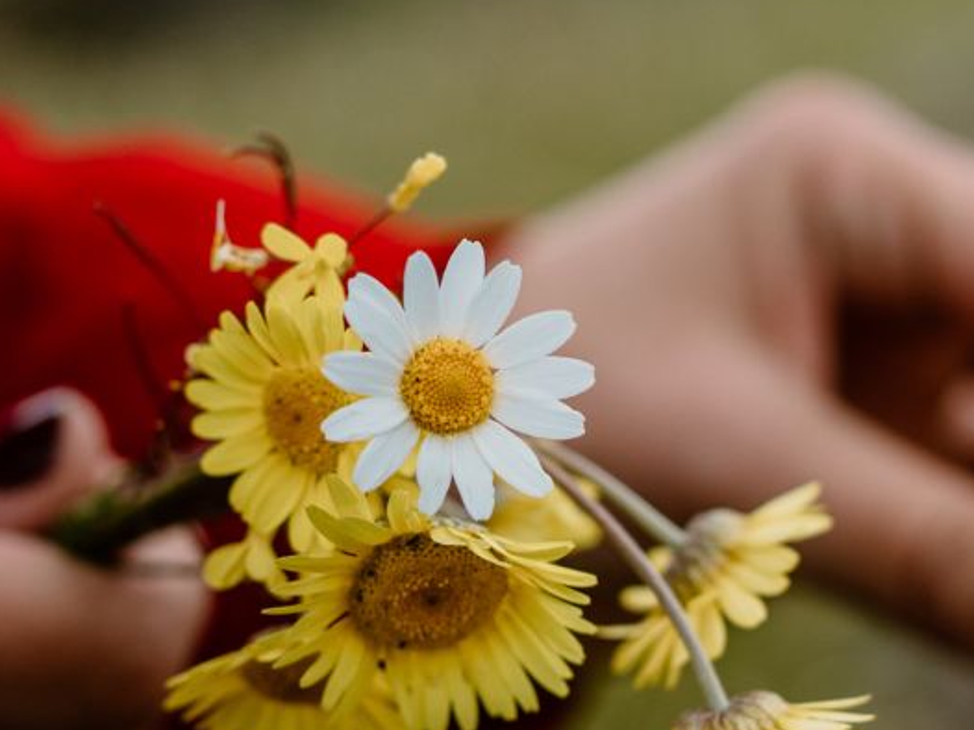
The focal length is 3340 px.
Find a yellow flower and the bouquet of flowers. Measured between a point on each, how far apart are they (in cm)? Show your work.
Yellow flower: at (428, 616), depth ≈ 44.5 cm
Bouquet of flowers: at (339, 662), depth ≈ 44.7 cm
Gap across the image ≈ 1.4 cm
Depth gap = 44.7 - 44.5 = 0.2 cm
Straight-line distance = √(gap across the image² + depth gap²) = √(1.4² + 0.2²) = 1.4 cm
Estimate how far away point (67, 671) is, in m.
0.562
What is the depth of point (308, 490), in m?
0.441
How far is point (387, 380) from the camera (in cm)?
42.6
